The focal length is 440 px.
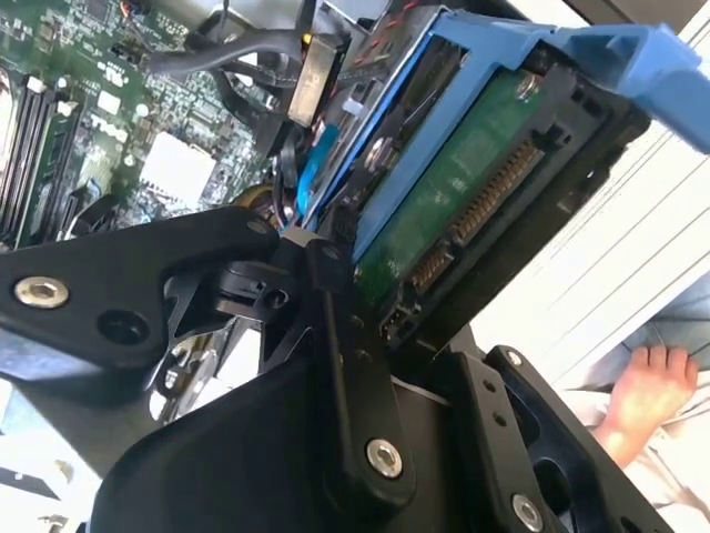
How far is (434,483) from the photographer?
73 mm

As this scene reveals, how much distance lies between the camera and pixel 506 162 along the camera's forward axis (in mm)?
91

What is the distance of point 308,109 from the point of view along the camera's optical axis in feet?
0.40

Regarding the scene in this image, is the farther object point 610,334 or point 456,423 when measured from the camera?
point 610,334

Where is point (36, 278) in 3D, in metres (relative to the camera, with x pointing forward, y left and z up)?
(0.065, 0.047, -0.002)

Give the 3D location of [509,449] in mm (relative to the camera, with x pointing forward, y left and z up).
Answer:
(78, -28, -33)

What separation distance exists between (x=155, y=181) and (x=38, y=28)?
0.12m

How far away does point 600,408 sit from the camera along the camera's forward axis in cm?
68.2

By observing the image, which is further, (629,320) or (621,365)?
(621,365)

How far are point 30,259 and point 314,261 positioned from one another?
0.187 feet

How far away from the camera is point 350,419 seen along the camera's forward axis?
0.07m

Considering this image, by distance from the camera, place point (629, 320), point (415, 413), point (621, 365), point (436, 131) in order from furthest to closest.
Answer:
point (621, 365) > point (629, 320) > point (436, 131) > point (415, 413)

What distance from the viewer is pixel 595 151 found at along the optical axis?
0.08 m

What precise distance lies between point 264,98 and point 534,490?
0.29 metres

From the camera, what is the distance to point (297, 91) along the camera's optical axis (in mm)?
121

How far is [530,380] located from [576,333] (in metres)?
0.39

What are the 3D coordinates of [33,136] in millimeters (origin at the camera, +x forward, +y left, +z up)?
(301, 223, 90)

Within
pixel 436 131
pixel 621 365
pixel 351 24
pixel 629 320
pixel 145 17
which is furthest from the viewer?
pixel 621 365

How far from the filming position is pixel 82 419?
0.06 m

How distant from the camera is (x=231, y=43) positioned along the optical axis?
0.12 meters

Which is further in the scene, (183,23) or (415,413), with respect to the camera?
(183,23)

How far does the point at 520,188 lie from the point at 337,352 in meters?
0.05

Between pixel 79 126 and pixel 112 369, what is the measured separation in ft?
1.06
